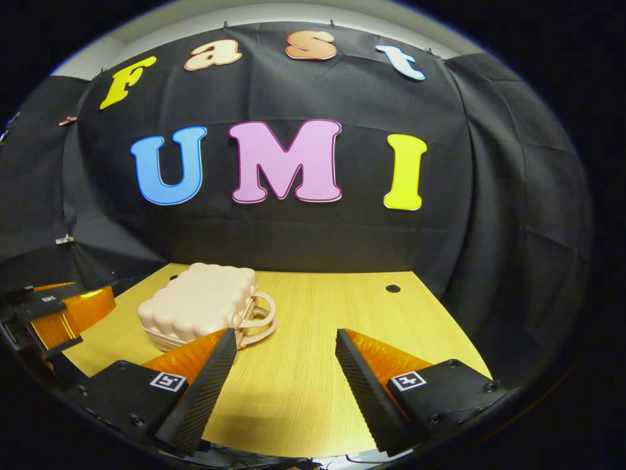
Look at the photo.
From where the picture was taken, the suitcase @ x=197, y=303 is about 36.3 cm away.
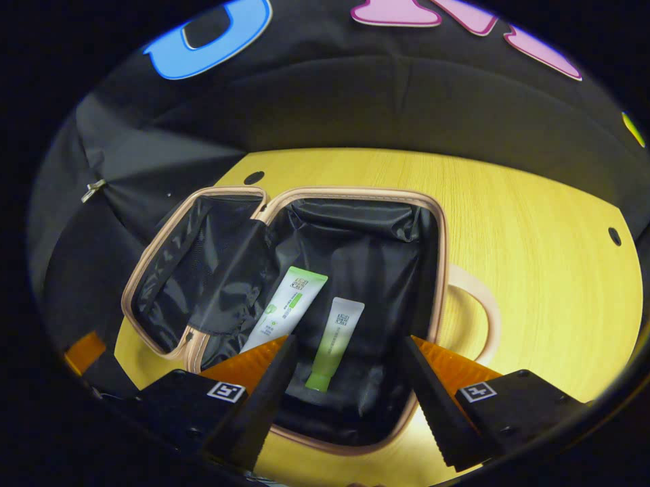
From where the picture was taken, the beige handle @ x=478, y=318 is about 19.3 cm away.
